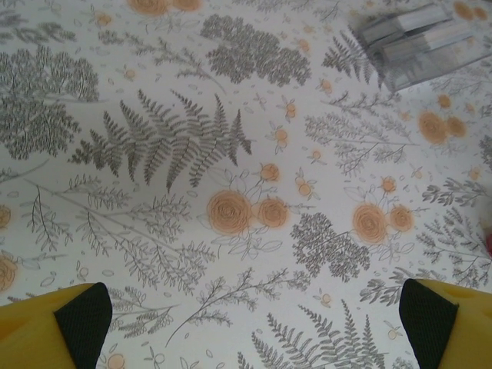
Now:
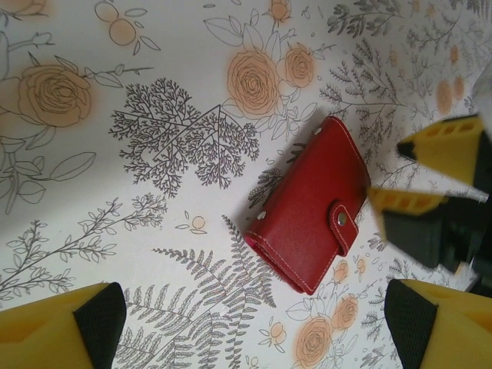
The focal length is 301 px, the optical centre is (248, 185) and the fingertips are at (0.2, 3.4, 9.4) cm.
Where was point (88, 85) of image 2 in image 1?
[286, 210]
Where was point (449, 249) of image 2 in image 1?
out of view
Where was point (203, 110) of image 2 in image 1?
[337, 232]
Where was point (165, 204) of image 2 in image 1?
[309, 280]
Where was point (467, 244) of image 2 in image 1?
out of view
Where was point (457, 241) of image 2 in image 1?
out of view
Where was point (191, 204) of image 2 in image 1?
[324, 285]
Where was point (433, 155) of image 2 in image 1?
out of view
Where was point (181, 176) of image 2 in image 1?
[321, 266]
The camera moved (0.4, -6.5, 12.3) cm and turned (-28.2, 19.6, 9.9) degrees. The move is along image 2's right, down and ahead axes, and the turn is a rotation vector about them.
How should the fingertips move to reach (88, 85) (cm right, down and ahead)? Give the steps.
Same point in image 1: (286, 210)
Lens distortion: small
With the camera's turn undone = (286, 210) rotated by (28.2, -19.6, -9.9) degrees = (169, 55)
Parallax in x = 169 − 88 = 81 px
Pixels from centre = 169 − 248 = -79 px
Depth = (focal length × move right − pixels from centre × move ahead) / parallax = (301 × 0.4 − (-79) × 12.3) / 81 = (120.4 − (-971.7)) / 81 = 1092.1 / 81 = 13.5 cm
Right of the camera = (x − centre x) × depth / focal length = (88 − 248) × 13.5 / 301 = -7.2 cm
Down from the camera = (y − centre y) × depth / focal length = (85 − 185) × 13.5 / 301 = -4.5 cm
Offset = (right, down, depth) − fingertips = (-7.2, -4.5, 13.5) − (0.2, 3.4, 9.4) = (-7.4, -7.9, 4.1) cm
Between the fingers? no
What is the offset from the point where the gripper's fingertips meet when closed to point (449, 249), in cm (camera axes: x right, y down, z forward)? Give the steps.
Same point in image 1: out of view, so can't triangulate
Depth by eye ≈ 19.0 cm
Right of the camera ≈ 12.9 cm
Down from the camera ≈ 4.1 cm
Offset = (right, down, depth) − fingertips = (12.9, 4.1, 19.0) − (0.2, 3.4, 9.4) = (12.7, 0.7, 9.6) cm
Between the fingers? no
